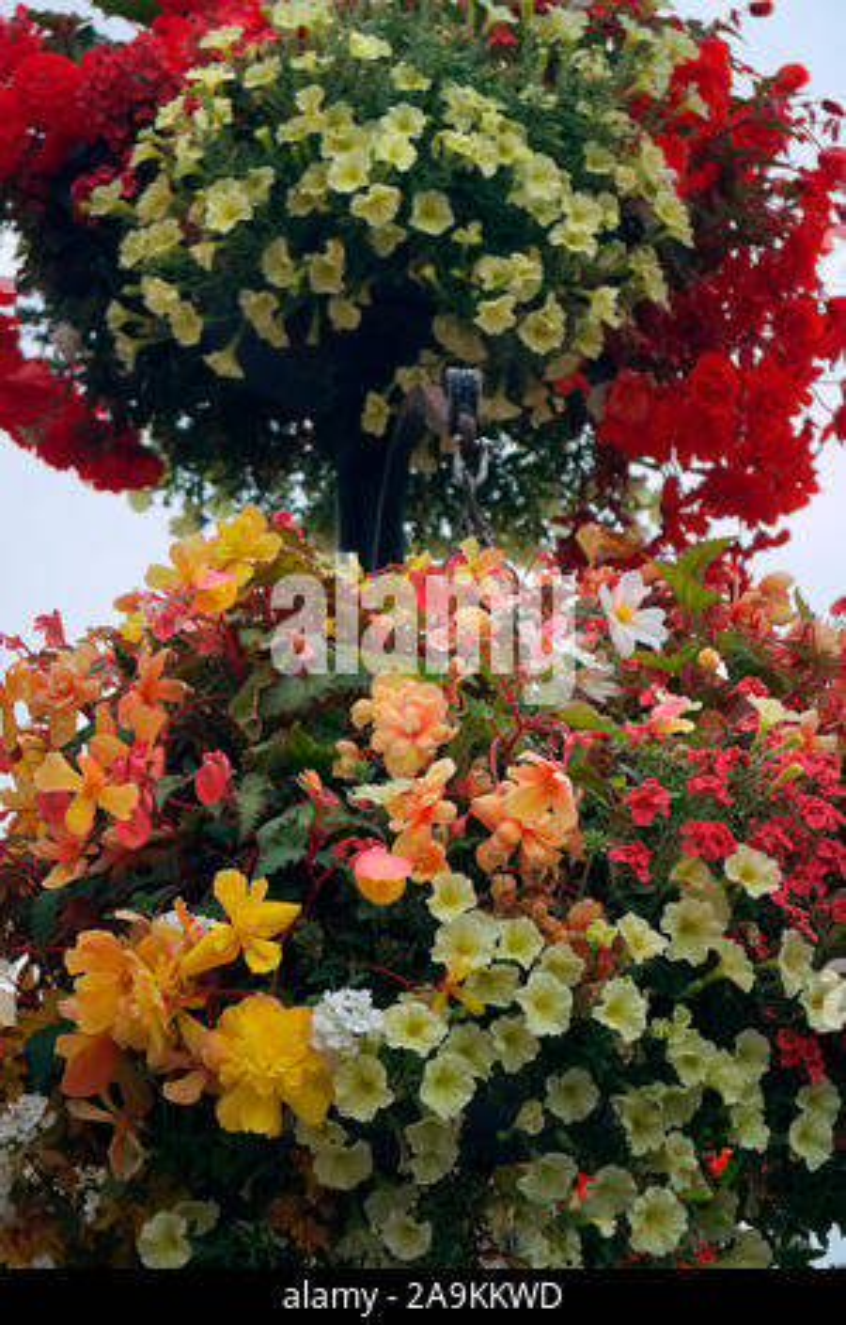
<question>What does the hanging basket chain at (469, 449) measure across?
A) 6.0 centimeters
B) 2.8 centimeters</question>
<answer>B) 2.8 centimeters</answer>
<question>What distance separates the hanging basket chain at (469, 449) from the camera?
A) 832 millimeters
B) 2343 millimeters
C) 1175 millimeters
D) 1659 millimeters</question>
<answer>D) 1659 millimeters</answer>
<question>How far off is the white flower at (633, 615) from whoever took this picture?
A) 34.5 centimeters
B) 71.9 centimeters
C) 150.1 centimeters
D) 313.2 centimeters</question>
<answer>C) 150.1 centimeters</answer>
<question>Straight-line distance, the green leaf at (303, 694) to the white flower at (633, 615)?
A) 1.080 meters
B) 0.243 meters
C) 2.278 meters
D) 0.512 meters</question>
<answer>B) 0.243 meters</answer>
